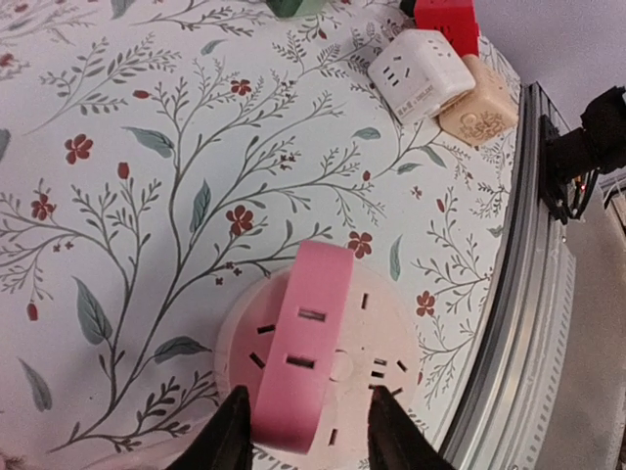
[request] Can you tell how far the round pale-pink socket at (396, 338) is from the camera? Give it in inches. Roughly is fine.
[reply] Approx. 6 in
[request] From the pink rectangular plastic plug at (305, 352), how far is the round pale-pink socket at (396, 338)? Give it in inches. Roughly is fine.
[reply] Approx. 3 in
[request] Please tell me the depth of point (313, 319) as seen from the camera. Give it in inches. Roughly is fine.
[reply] Approx. 4 in
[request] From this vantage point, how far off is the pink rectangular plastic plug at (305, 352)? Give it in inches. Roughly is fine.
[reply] Approx. 4 in
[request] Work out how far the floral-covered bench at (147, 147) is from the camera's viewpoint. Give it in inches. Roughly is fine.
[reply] Approx. 6 in
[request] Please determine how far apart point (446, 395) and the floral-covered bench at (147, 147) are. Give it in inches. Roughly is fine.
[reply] Approx. 9 in
